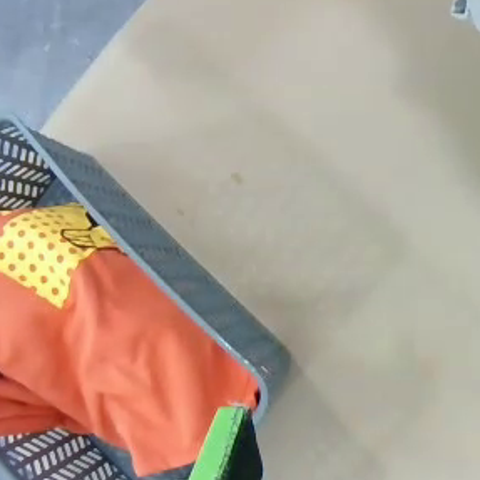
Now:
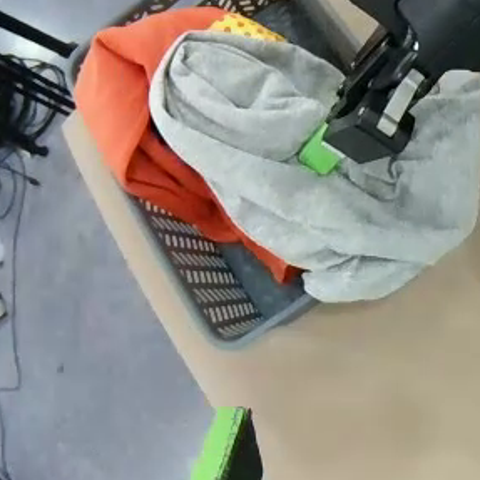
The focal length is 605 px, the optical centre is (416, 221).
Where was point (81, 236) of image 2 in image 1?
hidden
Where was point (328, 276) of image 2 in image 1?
out of view
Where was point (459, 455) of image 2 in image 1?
out of view
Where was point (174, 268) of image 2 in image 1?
out of view
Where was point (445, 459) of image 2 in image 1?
out of view
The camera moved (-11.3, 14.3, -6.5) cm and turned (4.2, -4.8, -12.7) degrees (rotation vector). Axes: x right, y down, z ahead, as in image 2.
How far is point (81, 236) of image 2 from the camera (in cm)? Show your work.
Same point in image 1: hidden, so can't triangulate
Depth ≈ 149.2 cm
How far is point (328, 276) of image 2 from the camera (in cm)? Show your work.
Same point in image 1: out of view, so can't triangulate
Depth ≈ 41.4 cm
